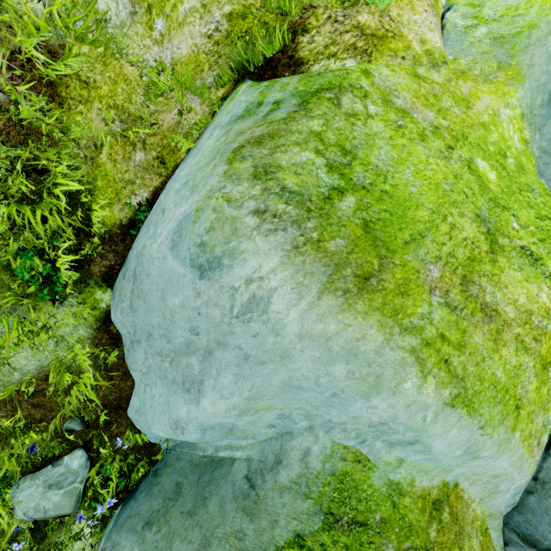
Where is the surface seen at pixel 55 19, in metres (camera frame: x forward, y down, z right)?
(2.26, -2.10, -1.80)

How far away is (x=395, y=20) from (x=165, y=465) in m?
5.21

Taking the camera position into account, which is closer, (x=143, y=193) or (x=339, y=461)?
(x=339, y=461)

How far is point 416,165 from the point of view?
2219mm

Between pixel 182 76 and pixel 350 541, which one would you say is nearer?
pixel 350 541

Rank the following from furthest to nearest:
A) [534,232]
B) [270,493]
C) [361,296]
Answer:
[534,232]
[270,493]
[361,296]

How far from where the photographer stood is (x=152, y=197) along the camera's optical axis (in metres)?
3.00

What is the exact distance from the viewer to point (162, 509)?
7.95 feet

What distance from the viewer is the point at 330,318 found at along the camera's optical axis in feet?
5.59

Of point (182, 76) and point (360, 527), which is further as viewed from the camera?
point (182, 76)

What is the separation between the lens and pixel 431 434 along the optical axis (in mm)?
1766

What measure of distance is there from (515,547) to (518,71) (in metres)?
4.68

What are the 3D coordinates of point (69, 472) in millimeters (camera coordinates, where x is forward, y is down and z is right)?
(2766, 1975, -2070)

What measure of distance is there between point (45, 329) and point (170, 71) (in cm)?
279

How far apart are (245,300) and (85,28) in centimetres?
265

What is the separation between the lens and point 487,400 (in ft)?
6.02

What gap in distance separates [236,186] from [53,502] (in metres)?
3.48

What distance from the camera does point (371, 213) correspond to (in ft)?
6.25

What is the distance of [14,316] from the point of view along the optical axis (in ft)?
8.42

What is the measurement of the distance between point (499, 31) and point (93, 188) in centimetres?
474

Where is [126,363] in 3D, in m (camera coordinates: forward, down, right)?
(3.08, 0.99, -1.66)

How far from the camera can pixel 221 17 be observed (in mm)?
2725

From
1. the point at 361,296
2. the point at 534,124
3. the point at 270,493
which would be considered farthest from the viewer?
the point at 534,124
